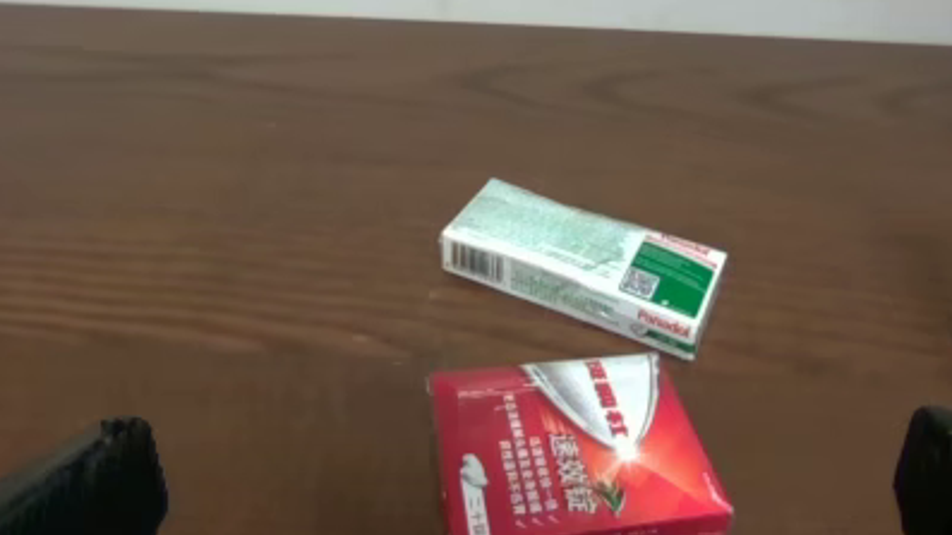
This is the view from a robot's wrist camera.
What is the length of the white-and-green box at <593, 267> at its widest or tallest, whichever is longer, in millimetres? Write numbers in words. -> One hundred eighteen millimetres
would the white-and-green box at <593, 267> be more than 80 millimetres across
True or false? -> False
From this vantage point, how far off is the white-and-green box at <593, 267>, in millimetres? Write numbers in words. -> Three hundred thirty-two millimetres
